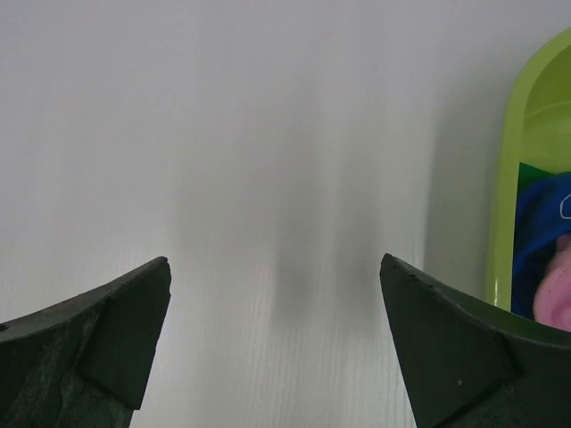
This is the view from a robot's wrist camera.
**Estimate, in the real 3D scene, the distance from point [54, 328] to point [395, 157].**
23.7 cm

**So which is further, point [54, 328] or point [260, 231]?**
point [260, 231]

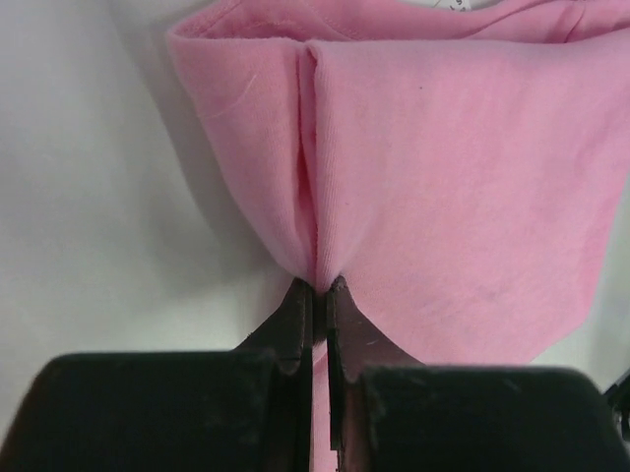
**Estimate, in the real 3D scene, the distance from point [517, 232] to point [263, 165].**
15.0 cm

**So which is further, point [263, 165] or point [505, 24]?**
point [505, 24]

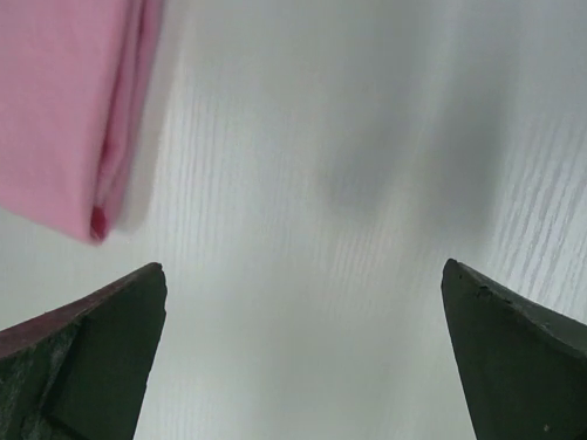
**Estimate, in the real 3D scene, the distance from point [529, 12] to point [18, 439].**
22.1 cm

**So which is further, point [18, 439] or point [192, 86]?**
point [192, 86]

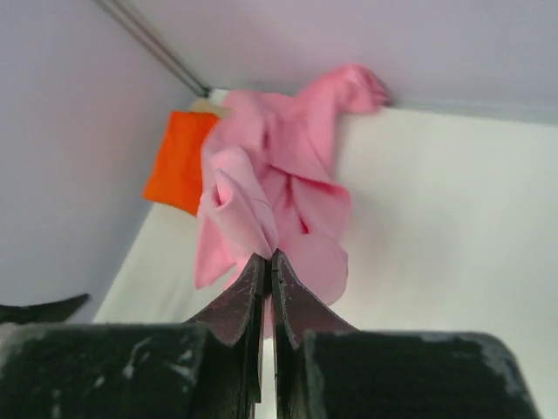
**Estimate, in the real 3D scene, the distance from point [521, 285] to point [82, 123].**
72.1 cm

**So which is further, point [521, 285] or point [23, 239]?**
point [23, 239]

